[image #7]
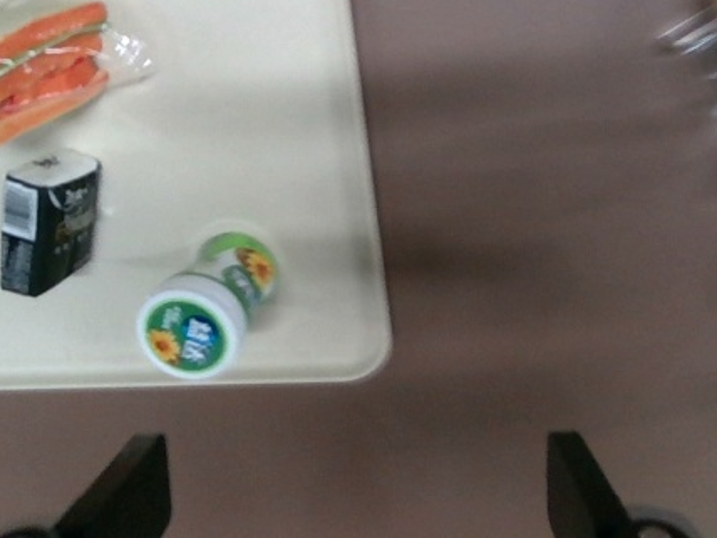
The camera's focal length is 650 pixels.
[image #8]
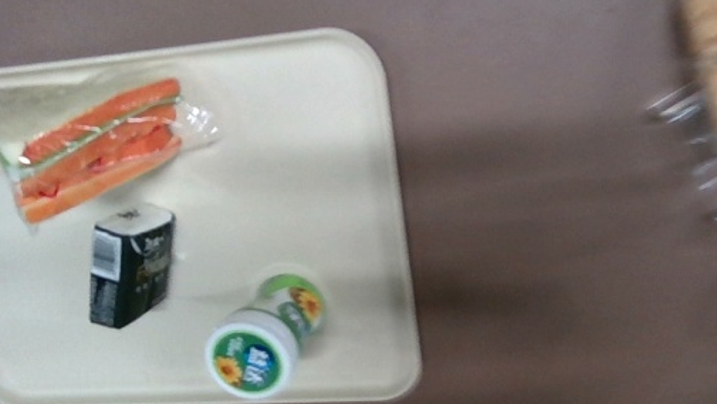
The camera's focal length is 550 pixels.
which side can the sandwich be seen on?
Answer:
left
